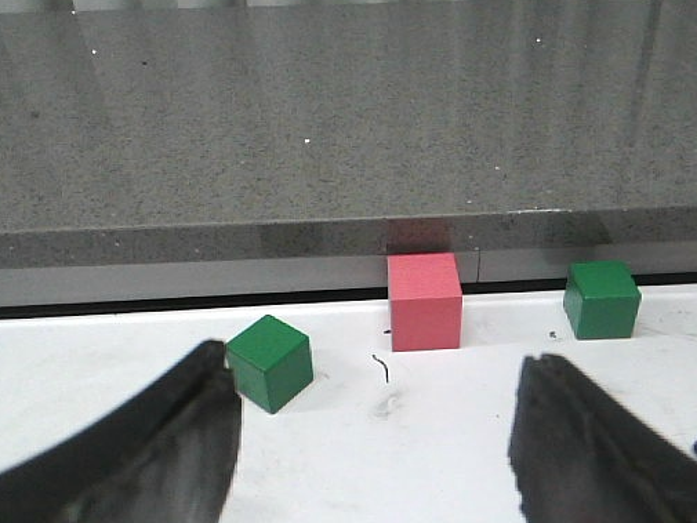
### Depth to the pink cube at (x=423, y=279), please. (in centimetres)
It's 56.8 centimetres away.

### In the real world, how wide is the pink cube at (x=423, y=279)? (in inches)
2.3 inches wide.

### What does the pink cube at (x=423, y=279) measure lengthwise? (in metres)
0.081 metres, roughly.

